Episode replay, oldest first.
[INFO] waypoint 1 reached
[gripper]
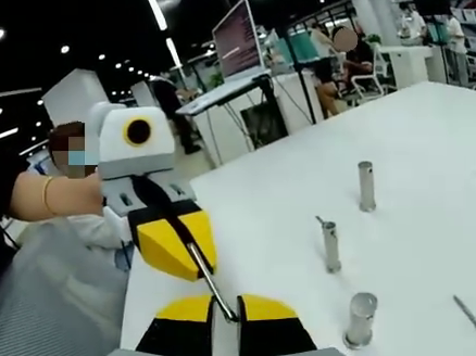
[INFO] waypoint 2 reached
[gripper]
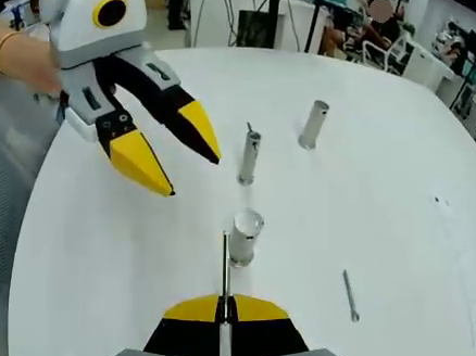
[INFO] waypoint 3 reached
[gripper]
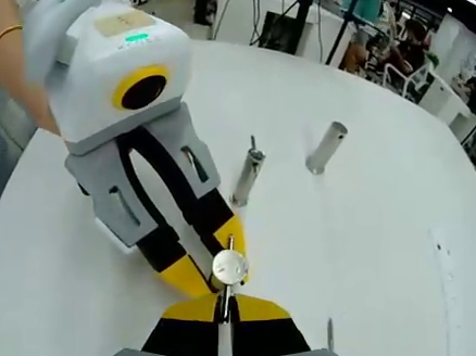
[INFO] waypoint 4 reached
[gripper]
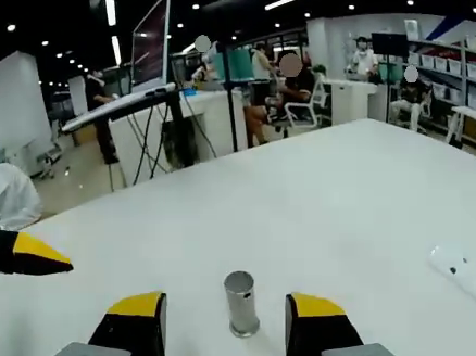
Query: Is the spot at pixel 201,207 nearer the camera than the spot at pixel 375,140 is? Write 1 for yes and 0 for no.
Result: 1
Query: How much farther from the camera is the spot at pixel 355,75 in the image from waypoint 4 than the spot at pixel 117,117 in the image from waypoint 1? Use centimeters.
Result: 357.1 centimeters
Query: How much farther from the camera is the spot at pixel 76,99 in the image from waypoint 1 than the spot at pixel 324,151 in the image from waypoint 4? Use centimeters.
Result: 292.1 centimeters
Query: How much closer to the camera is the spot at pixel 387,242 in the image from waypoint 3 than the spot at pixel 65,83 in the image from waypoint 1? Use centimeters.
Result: 301.1 centimeters
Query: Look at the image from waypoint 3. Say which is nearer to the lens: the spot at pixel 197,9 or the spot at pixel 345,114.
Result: the spot at pixel 345,114
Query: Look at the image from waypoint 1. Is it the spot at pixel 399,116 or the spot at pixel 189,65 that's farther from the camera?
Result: the spot at pixel 189,65
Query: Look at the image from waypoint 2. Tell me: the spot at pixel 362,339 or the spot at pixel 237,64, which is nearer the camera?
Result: the spot at pixel 362,339
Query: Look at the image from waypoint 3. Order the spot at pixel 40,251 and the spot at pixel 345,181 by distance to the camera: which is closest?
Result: the spot at pixel 40,251
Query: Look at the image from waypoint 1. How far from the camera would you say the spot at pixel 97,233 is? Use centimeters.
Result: 70.4 centimeters
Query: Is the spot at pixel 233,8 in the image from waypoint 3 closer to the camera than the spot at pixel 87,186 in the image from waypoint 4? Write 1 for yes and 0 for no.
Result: 1
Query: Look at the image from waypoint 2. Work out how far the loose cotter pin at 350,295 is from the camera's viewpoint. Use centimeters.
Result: 17.6 centimeters
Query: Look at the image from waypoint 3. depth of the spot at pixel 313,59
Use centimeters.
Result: 172.5 centimeters
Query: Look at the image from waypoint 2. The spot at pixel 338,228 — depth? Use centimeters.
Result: 22.2 centimeters
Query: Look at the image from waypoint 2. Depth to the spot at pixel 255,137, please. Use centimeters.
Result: 19.8 centimeters
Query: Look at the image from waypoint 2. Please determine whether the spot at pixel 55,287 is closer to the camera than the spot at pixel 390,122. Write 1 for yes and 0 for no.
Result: 1
